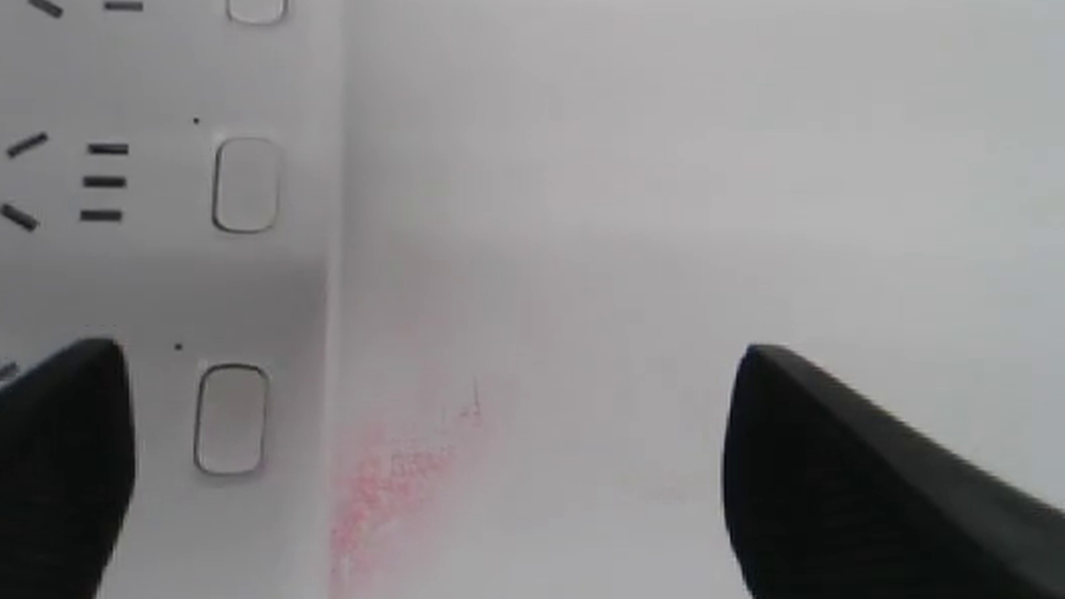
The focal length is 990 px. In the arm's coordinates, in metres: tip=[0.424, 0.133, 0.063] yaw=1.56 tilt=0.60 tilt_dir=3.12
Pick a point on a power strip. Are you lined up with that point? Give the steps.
Power strip: pixel (140, 182)
Going straight down, the gripper lands at: (412, 454)
Error right in the image ≈ -0.051 m
Error up in the image ≈ 0.048 m
Image right, in the arm's axes = (cos(yaw), sin(yaw)) = (cos(1.56), sin(1.56)) = (0.011, 1.000)
Image up, in the arm's axes = (-sin(yaw), cos(yaw)) = (-1.000, 0.011)
Move = error right × image right + error up × image up = -0.051 × (0.011, 1.000) + 0.048 × (-1.000, 0.011) = (-0.049, -0.050) m
Target = tip + move = (0.424, 0.133) + (-0.049, -0.050) = (0.375, 0.083) m
Length of the move = √((-0.049)² + (-0.050)²) = 0.070 m
Lined up (within 0.02 m)? 0.070 ≥ 0.02, so no
